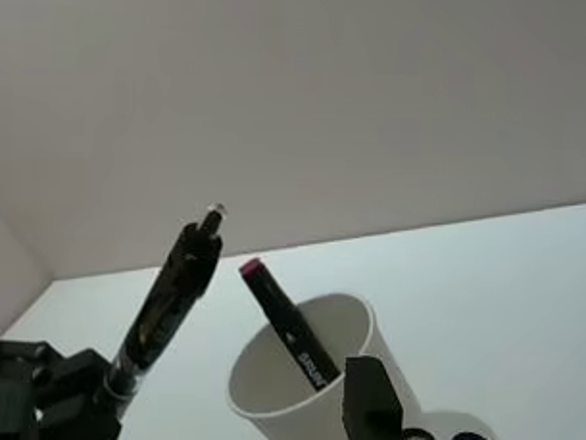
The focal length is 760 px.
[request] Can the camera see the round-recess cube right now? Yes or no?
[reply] no
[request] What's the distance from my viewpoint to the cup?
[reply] about 371 mm
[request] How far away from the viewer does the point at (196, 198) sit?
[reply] about 779 mm
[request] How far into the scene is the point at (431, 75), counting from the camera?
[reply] about 556 mm
